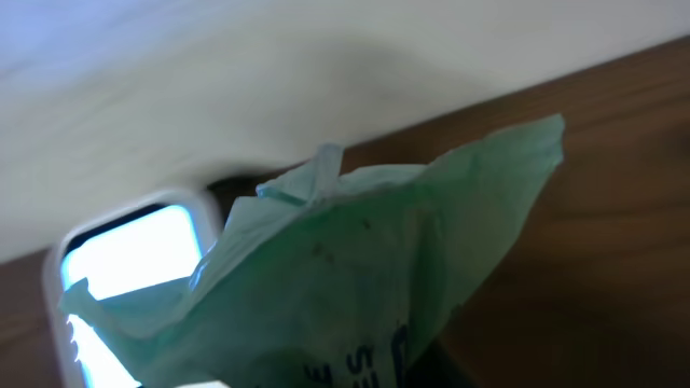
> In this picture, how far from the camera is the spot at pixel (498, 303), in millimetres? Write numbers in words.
Two hundred four millimetres
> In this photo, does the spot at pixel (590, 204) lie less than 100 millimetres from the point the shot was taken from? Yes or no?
No
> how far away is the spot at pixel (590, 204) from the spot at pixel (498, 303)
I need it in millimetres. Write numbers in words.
Eighty-eight millimetres
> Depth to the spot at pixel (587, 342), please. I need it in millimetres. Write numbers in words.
One hundred eighty-six millimetres
